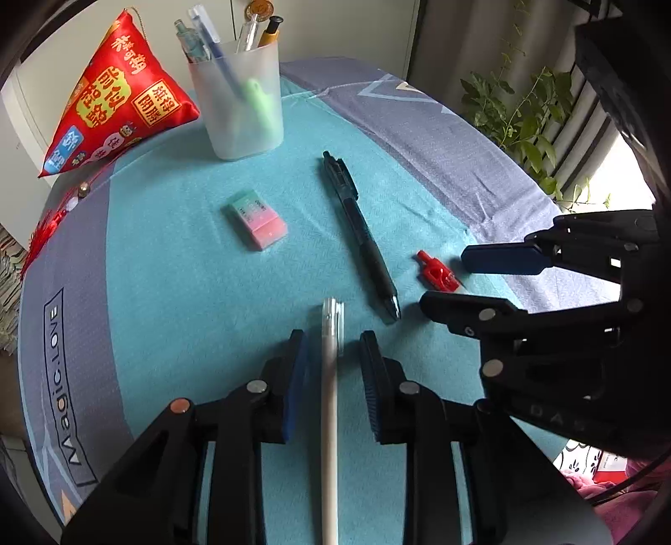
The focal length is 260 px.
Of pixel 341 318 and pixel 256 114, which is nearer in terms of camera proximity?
pixel 341 318

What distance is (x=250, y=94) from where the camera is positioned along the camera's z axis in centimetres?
14.4

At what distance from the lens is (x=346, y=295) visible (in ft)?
0.46

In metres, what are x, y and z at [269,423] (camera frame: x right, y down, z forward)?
(-0.020, 0.044, 0.065)

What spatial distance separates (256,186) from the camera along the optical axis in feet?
0.58

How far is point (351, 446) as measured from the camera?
0.335 feet

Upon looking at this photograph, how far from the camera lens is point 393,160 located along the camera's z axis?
0.20 metres

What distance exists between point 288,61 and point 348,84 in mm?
381

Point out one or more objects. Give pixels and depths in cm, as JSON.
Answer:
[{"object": "white pen", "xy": [330, 402], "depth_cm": 11.0}, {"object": "frosted pen cup", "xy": [241, 100], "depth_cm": 14.6}]

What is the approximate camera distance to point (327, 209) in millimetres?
167

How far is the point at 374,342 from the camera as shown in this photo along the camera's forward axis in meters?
0.11

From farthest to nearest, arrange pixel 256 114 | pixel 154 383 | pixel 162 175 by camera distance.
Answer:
pixel 162 175
pixel 256 114
pixel 154 383

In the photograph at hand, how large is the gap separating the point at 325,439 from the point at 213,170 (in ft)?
0.68

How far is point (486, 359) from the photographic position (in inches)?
3.10

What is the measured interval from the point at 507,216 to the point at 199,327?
0.23 metres

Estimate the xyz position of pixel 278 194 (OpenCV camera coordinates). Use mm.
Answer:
(-41, -56, 173)

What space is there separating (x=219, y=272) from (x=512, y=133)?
0.59 m
